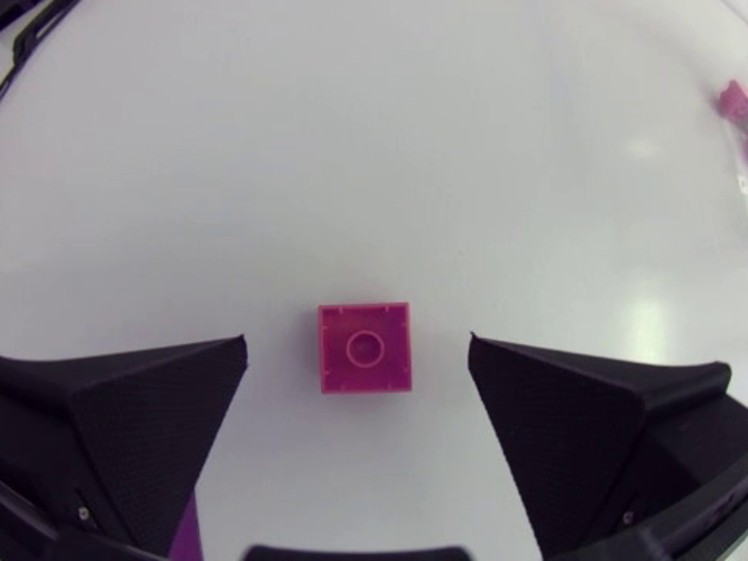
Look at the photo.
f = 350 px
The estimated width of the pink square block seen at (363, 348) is 3.2 centimeters.
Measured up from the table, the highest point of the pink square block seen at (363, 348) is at 2.2 centimeters.
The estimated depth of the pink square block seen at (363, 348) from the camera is 12.2 centimeters.
